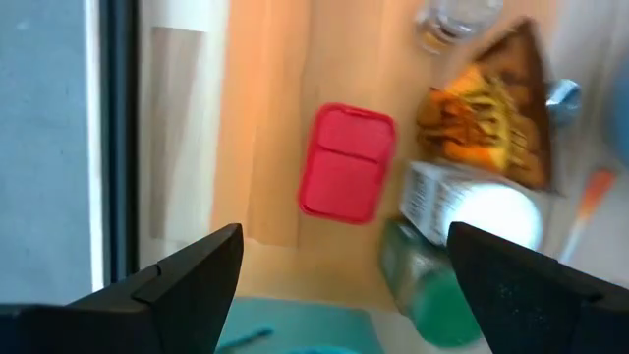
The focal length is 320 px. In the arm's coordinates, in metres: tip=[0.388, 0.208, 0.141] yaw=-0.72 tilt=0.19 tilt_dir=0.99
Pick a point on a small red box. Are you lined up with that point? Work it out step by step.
Small red box: at (346, 161)
Where the gripper would land: (339, 193)
Offset right in the picture ~ 0.004 m
Offset up in the picture ~ 0.018 m
Picture right, in the arm's axes = (cos(yaw), sin(yaw)) = (cos(-0.72), sin(-0.72)) = (0.752, -0.659)
Picture up, in the arm's axes = (-sin(yaw), cos(yaw)) = (0.659, 0.752)
Move = offset right * picture right + offset up * picture up = 0.004 * (0.752, -0.659) + 0.018 * (0.659, 0.752) = (0.015, 0.011) m
Goal = tip + move = (0.388, 0.208) + (0.015, 0.011) = (0.403, 0.219) m
Length of the move = sqrt(0.015**2 + 0.011**2) = 0.019 m
Lined up (within 0.02 m)? 0.019 < 0.02, so yes
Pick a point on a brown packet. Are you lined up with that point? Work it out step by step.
Brown packet: at (492, 117)
Where the gripper would land: (339, 193)
Offset right in the picture ~ 0.089 m
Offset up in the picture ~ 0.043 m
Picture right, in the arm's axes = (cos(yaw), sin(yaw)) = (cos(-0.72), sin(-0.72)) = (0.752, -0.659)
Picture up, in the arm's axes = (-sin(yaw), cos(yaw)) = (0.659, 0.752)
Move = offset right * picture right + offset up * picture up = 0.089 * (0.752, -0.659) + 0.043 * (0.659, 0.752) = (0.095, -0.026) m
Goal = tip + move = (0.388, 0.208) + (0.095, -0.026) = (0.483, 0.182) m
Length of the move = sqrt(0.095**2 + (-0.026)**2) = 0.098 m
Lined up (within 0.02 m)? 0.098 >= 0.02, so no
